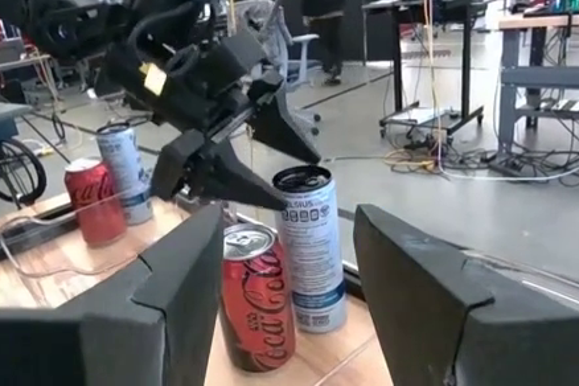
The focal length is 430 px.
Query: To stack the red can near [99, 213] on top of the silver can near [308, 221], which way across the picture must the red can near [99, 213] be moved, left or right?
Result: Right.
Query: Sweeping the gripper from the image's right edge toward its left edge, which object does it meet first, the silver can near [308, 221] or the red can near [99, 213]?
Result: The silver can.
